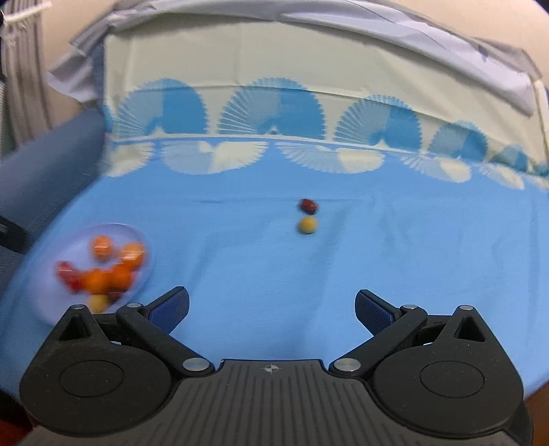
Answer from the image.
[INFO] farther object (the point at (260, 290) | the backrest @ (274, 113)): The backrest @ (274, 113)
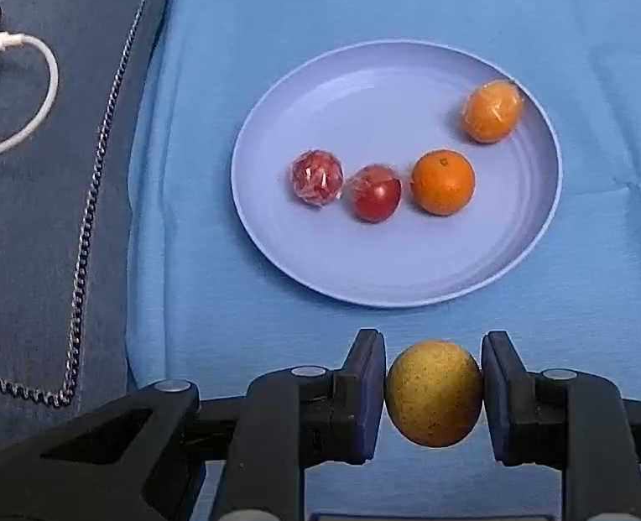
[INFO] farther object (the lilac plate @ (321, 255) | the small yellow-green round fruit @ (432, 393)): The lilac plate
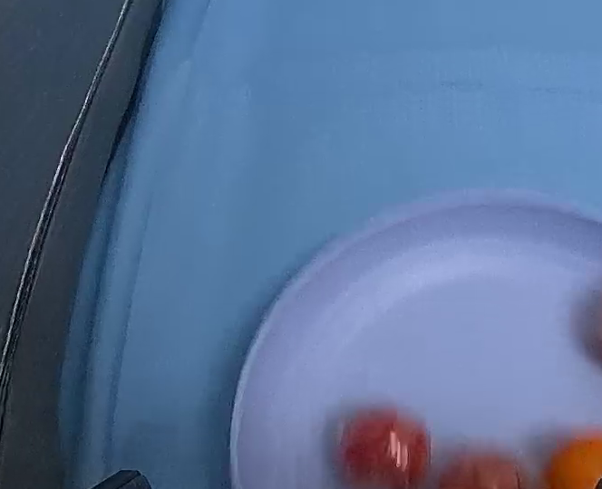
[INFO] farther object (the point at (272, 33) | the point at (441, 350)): The point at (272, 33)
